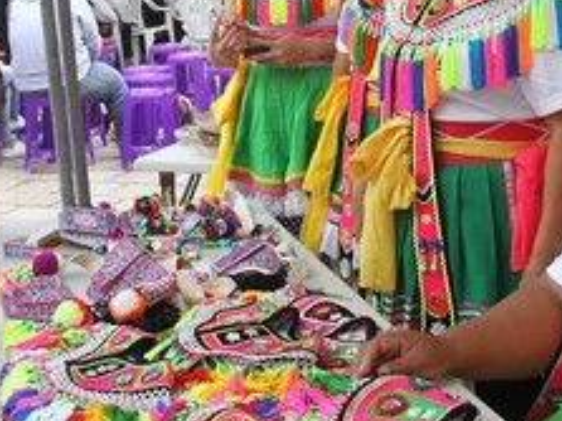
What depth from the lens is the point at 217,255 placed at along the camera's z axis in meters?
2.68

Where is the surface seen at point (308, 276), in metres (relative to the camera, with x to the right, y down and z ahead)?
(0.06, 0.14, 2.49)

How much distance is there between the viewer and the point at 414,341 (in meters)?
1.86

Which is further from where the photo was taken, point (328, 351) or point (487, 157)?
point (487, 157)

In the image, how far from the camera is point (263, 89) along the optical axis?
3.29 metres

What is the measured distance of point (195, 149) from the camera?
12.7 feet

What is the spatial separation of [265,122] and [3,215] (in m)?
4.26

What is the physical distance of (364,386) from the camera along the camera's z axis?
1.78m

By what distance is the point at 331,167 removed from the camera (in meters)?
3.08

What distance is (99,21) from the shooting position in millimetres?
9801

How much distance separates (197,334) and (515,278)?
0.83 metres

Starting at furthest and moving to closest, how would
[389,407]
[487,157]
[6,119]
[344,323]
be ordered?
[6,119], [487,157], [344,323], [389,407]

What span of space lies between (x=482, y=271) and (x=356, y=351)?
633 mm

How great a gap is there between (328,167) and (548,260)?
85 cm

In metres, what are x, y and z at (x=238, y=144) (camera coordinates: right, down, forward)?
(-0.13, -0.20, 3.37)

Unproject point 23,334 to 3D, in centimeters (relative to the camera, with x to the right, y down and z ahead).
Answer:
(-50, 24, 219)

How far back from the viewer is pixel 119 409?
1787 millimetres

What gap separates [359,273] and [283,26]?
2.90 feet

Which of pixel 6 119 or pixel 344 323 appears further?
pixel 6 119

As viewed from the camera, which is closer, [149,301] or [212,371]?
[212,371]

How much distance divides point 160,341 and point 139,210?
99cm

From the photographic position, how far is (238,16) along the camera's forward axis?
3.27m

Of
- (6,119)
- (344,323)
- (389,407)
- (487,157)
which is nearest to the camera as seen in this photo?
(389,407)
